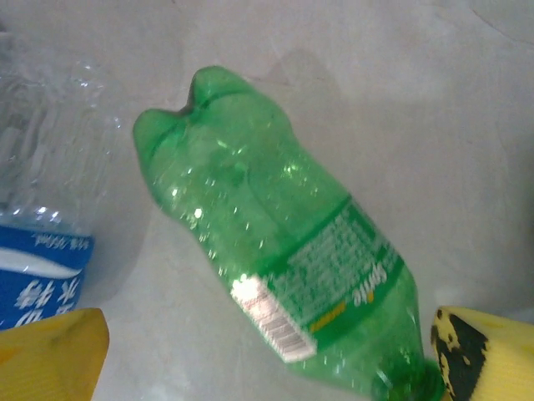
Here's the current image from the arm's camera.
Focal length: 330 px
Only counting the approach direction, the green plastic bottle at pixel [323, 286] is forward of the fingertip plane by 0.5 inches.
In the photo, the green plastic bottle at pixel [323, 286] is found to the right of the gripper.
